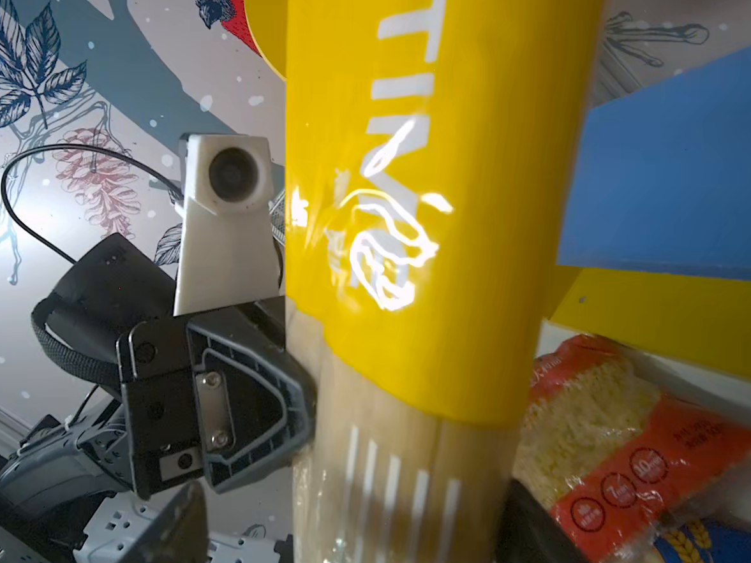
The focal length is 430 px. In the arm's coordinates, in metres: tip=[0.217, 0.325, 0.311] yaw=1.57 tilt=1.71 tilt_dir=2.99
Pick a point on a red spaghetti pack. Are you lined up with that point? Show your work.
Red spaghetti pack: pixel (619, 449)
Where the gripper would land if lowered vertically: (353, 500)
Offset right in the picture ≈ 0.035 m
Offset up in the picture ≈ 0.190 m
Picture right, in the arm's axes = (cos(yaw), sin(yaw)) = (cos(1.57), sin(1.57)) = (0.001, 1.000)
Picture up, in the arm's axes = (-sin(yaw), cos(yaw)) = (-1.000, 0.001)
Move = offset right × picture right + offset up × picture up = 0.035 × (0.001, 1.000) + 0.190 × (-1.000, 0.001) = (-0.190, 0.035) m
Target = tip + move = (0.217, 0.325) + (-0.190, 0.035) = (0.027, 0.360) m
Length of the move = √((-0.190)² + 0.035²) = 0.193 m
Lined up (within 0.02 m)? 0.193 ≥ 0.02, so no
